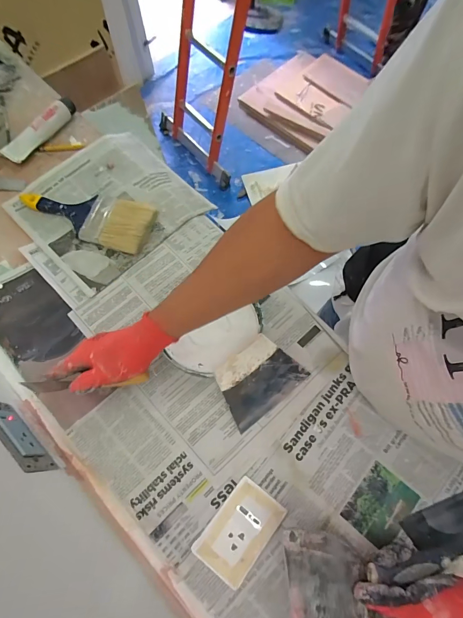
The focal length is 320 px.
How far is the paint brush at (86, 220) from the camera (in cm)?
58.1
